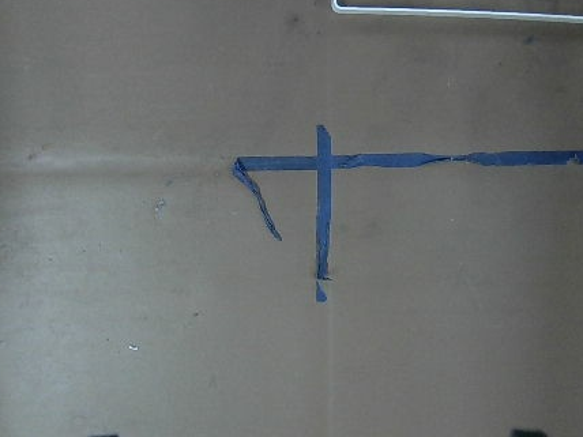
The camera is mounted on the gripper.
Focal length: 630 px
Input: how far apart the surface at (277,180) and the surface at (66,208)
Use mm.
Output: 152
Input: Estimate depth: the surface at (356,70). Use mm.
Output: 445
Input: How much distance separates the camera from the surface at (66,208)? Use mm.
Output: 446
